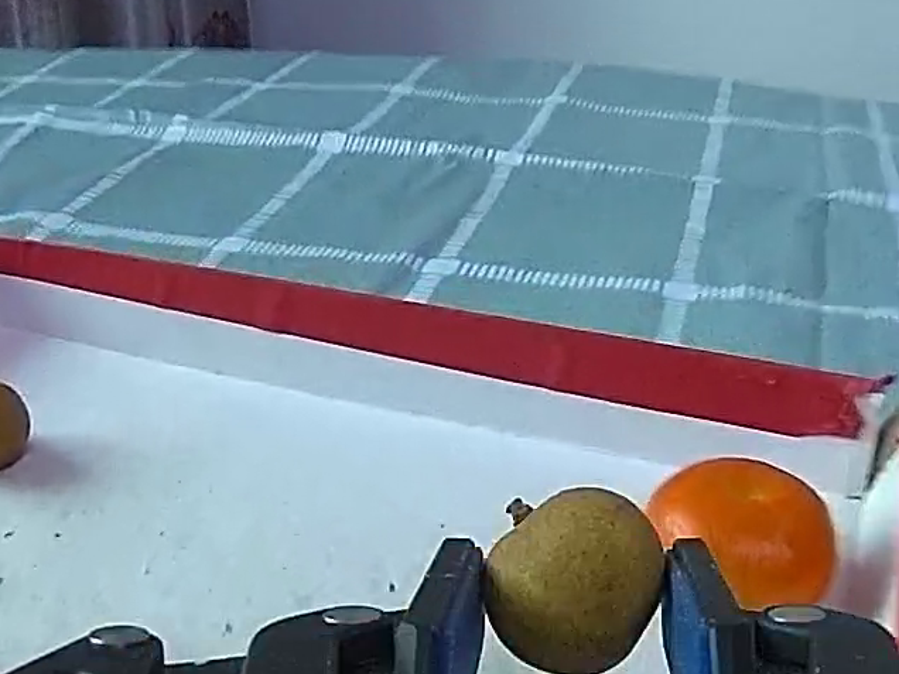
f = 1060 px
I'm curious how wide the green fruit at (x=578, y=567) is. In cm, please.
2.1 cm
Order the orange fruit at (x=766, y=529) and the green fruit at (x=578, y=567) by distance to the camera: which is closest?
the green fruit
